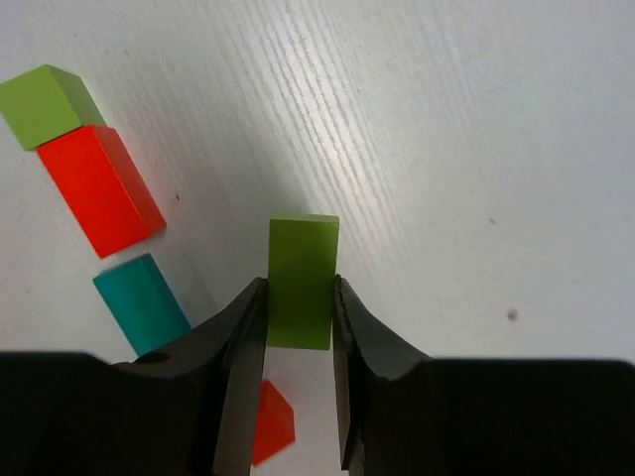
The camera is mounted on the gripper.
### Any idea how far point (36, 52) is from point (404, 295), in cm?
20

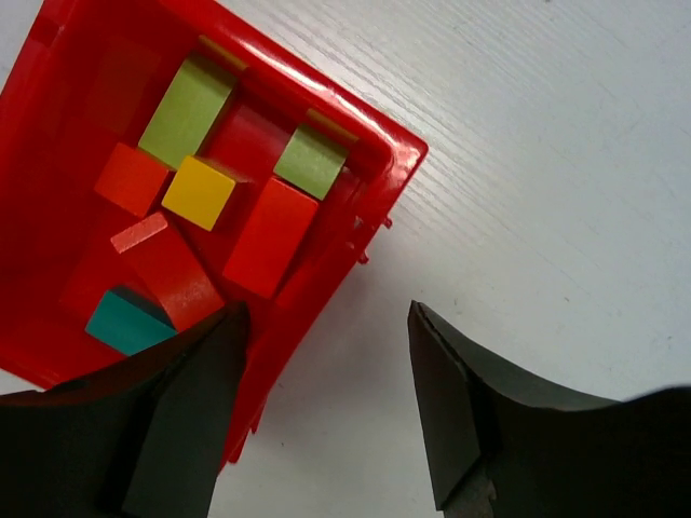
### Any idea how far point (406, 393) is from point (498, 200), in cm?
11

